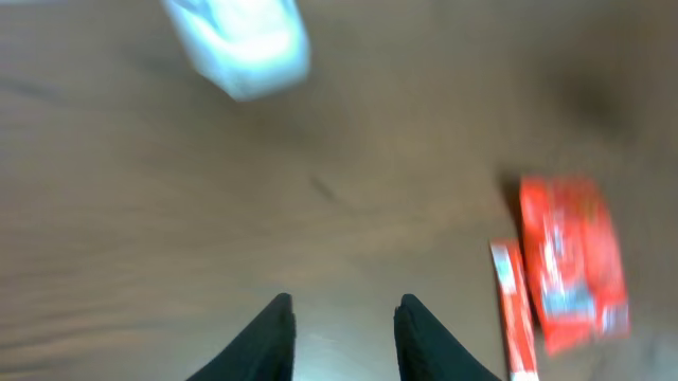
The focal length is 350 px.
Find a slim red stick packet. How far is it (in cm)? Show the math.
Position in the image: (506, 257)
Edges: (502, 313), (529, 309)
Size in the image = sqrt((529 - 502)^2 + (313 - 309)^2) = 27 px
Real size: about 2.8 cm
Depth = focal length * real size / size in the image = 350 * 2.8 / 27 = 36.3 cm
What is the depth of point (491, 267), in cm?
35.5
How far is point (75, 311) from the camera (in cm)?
27.8
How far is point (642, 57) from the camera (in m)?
0.46
